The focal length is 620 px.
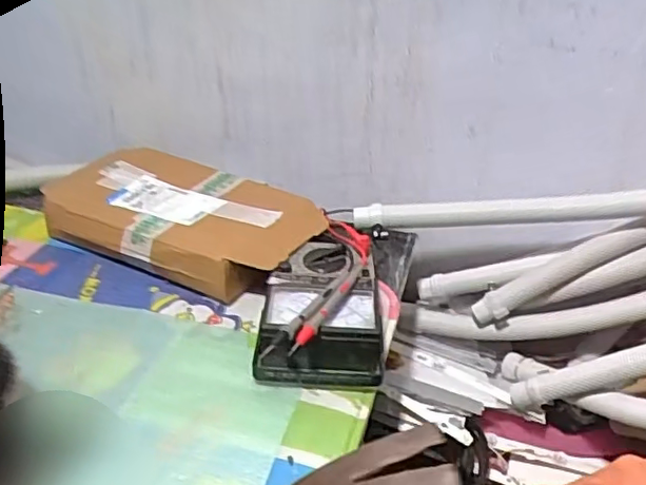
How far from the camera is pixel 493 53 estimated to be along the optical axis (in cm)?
74.3

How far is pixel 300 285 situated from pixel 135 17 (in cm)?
42.6

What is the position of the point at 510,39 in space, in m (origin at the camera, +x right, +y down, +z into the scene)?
(0.220, -0.238, 0.729)

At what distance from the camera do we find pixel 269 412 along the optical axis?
0.536 meters

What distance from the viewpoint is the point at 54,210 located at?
731 mm

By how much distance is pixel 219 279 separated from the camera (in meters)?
0.639

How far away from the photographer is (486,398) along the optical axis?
0.796m

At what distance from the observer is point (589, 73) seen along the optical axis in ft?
2.397

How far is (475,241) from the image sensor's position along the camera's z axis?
0.829 meters

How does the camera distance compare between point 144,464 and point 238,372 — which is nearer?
point 144,464

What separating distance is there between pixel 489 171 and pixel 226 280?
0.388 meters

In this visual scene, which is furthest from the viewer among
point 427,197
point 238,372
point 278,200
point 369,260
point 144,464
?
point 427,197

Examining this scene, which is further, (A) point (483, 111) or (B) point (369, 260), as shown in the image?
(A) point (483, 111)

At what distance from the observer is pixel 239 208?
2.398ft

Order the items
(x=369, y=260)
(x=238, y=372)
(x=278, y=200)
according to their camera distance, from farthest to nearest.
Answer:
(x=278, y=200) > (x=369, y=260) > (x=238, y=372)

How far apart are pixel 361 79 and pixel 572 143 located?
0.277 meters

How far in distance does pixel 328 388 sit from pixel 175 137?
0.484m

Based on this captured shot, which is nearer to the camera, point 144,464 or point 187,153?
point 144,464

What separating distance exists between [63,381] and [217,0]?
0.482 meters

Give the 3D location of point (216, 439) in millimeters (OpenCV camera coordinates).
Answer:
(-87, 162, 511)

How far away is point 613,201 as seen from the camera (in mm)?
725

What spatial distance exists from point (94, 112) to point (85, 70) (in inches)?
2.86

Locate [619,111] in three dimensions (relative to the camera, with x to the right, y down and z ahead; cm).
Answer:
(35.7, -15.8, 75.0)
